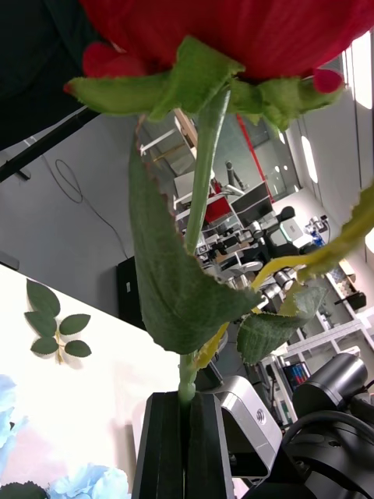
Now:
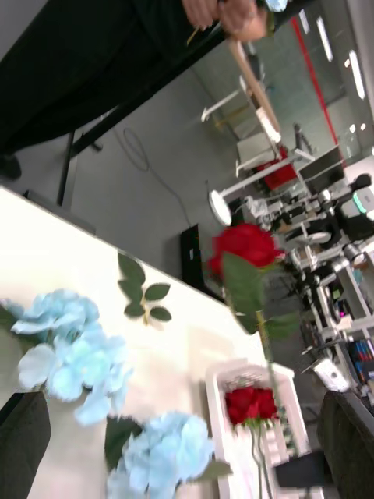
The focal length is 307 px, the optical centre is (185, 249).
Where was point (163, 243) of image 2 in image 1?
[98, 276]
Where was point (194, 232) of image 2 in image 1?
[131, 264]
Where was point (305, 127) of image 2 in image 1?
[236, 166]
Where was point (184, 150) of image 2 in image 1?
[121, 183]
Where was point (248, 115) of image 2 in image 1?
[184, 153]
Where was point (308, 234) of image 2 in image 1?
[243, 263]
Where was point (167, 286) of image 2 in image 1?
[87, 317]
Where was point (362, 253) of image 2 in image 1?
[291, 279]
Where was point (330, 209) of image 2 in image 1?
[261, 238]
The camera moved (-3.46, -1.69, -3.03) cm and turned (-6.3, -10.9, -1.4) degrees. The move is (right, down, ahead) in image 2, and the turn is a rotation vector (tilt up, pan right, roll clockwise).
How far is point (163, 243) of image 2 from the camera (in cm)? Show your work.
Match in image 1: (98, 276)
Lens distortion: small
Without the rotation = (98, 276) rotated by (6.3, 10.9, 1.4) degrees = (159, 240)
Disparity in x = 159 - 163 = -4 px, too small to triangulate
Estimated depth: about 228.5 cm
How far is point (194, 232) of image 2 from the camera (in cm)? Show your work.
Match in image 1: (131, 264)
Lens distortion: small
Without the rotation = (131, 264) rotated by (6.3, 10.9, 1.4) degrees = (190, 230)
Disparity in x = 190 - 194 = -4 px, too small to triangulate
Estimated depth: about 248.3 cm
